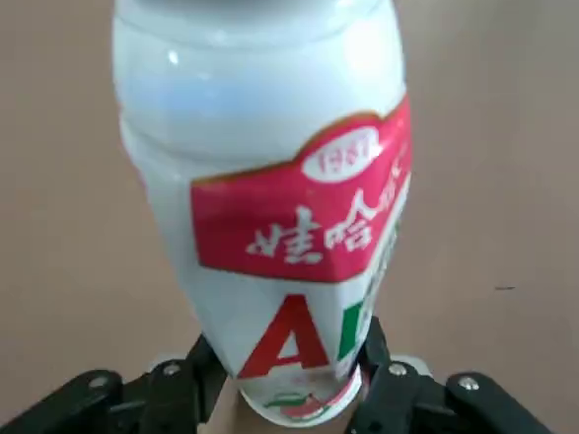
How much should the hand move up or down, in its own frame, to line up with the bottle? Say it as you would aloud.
up: eighty-one millimetres
